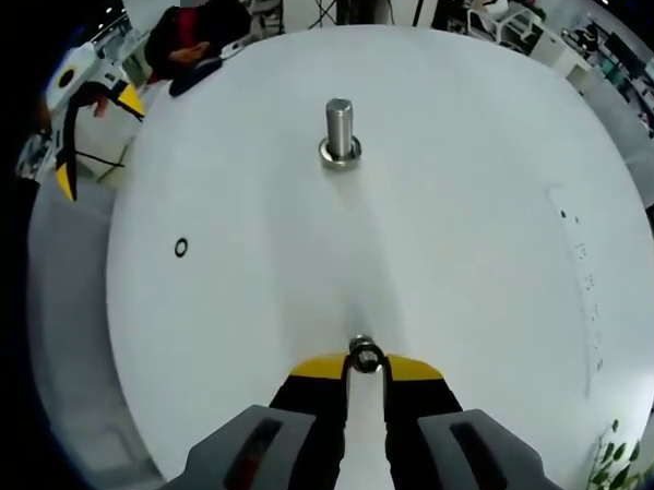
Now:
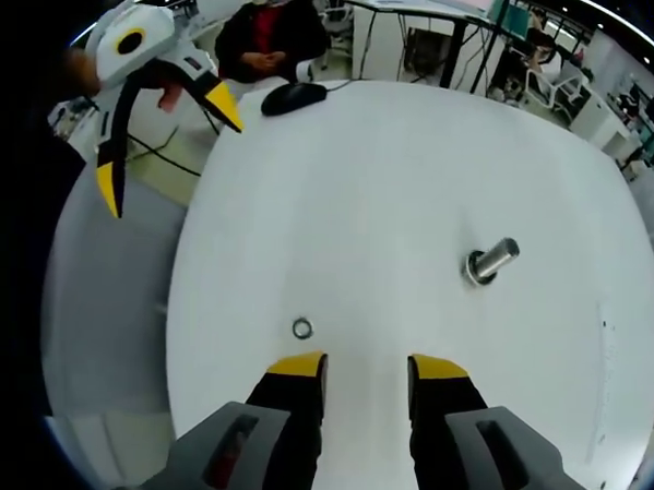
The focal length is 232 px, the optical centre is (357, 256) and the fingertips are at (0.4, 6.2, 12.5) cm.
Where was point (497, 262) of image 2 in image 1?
[340, 127]
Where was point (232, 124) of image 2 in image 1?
[137, 113]
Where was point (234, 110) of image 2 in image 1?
[138, 101]
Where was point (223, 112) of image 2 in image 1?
[130, 106]
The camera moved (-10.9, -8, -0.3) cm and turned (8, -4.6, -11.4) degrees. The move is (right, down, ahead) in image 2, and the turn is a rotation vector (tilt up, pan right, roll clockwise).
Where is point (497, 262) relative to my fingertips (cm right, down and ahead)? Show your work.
Match in image 1: (340, 127)
Lens distortion: too large to triangulate
Depth ≈ 16.6 cm
Right of the camera ≈ 11.4 cm
Down from the camera ≈ 0.5 cm
Offset = (right, down, depth) - fingertips = (11.4, 0.5, 16.6) - (0.4, 6.2, 12.5) = (11.0, -5.7, 4.1) cm
Between the fingers? no
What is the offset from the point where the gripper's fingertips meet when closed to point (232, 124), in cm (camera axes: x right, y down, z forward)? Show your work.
Match in image 1: (137, 113)
Lens distortion: too large to triangulate
Depth ≈ 14.5 cm
Right of the camera ≈ -10.2 cm
Down from the camera ≈ -10.6 cm
Offset = (right, down, depth) - fingertips = (-10.2, -10.6, 14.5) - (0.4, 6.2, 12.5) = (-10.6, -16.8, 2.0) cm
Between the fingers? no
